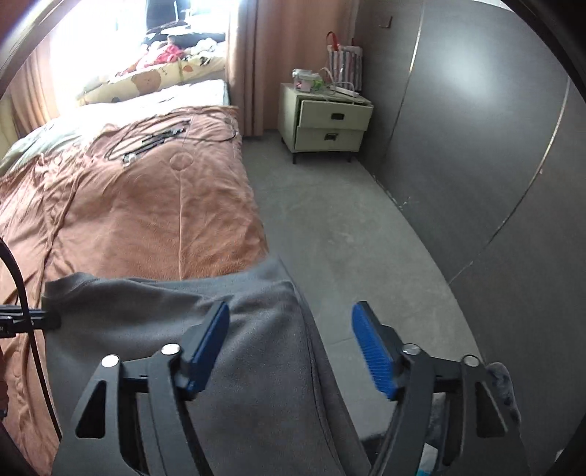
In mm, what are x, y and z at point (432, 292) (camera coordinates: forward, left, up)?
(861, -633, -226)

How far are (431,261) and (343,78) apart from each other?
1247mm

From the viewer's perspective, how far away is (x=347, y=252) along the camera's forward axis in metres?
0.962

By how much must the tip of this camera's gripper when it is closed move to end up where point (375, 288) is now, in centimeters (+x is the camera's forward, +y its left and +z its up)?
(72.7, -34.2, -15.0)

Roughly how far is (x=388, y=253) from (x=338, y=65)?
1.203 m

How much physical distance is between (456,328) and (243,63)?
1.820 meters

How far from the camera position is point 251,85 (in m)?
1.228

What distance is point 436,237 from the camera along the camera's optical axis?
3.204ft

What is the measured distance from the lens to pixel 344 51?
3.460 feet

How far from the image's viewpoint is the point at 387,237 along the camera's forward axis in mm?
1050

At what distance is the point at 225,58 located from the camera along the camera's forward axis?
3.547ft

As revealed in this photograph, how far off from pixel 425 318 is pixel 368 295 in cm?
27.2

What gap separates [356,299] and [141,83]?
5.488 ft

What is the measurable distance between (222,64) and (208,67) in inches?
3.58

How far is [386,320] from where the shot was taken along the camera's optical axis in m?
0.768

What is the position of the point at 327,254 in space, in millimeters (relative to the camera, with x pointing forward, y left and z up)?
(944, -160, -52)

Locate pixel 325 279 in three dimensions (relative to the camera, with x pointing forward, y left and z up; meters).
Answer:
(0.858, -0.135, -0.144)

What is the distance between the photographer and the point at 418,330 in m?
0.743

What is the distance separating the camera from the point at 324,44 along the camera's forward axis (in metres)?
1.011

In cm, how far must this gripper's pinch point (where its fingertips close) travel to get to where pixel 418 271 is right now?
100.2
